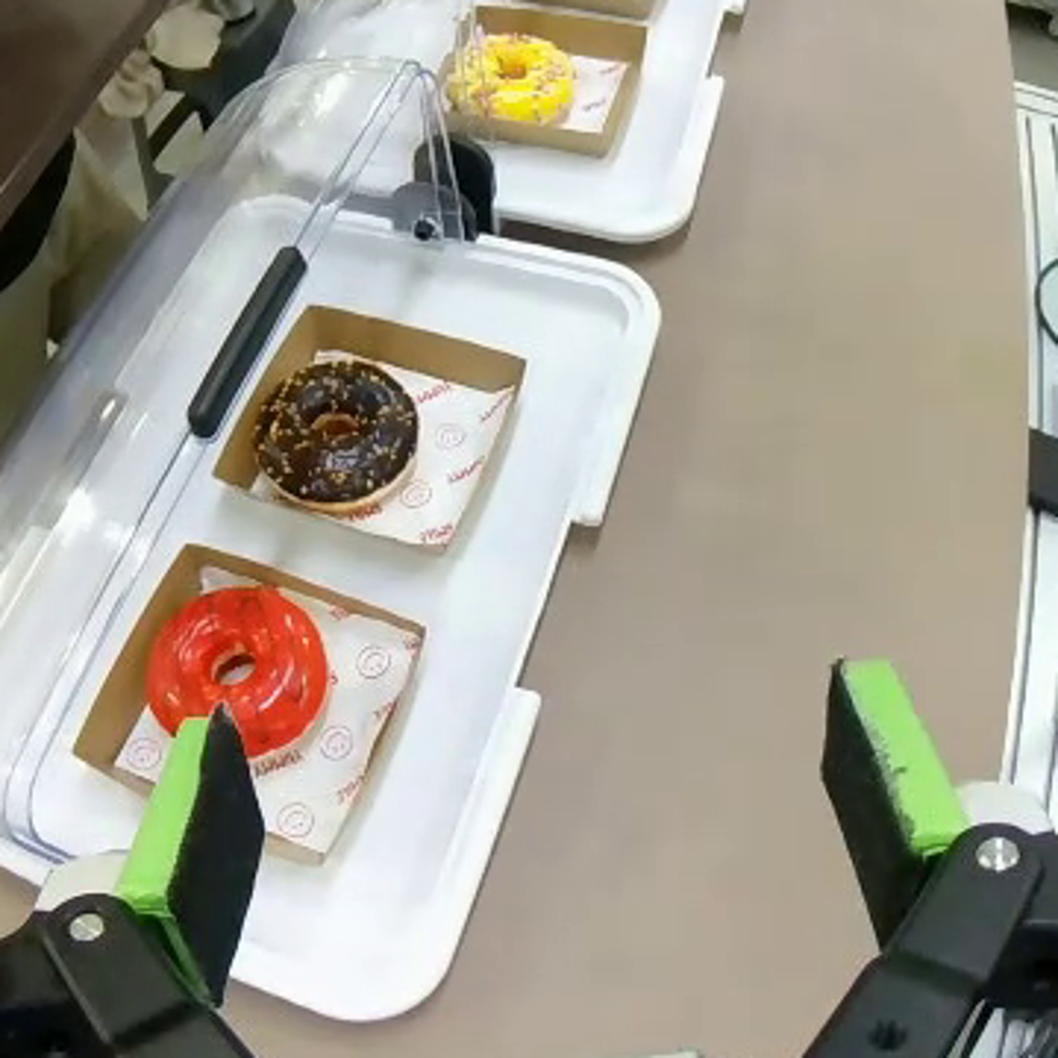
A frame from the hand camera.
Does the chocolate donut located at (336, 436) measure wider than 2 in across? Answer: yes
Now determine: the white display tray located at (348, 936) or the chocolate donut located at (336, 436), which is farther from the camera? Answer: the chocolate donut
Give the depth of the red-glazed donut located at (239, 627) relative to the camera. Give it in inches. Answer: about 20.5 in
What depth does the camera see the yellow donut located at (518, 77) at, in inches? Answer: about 30.0 in
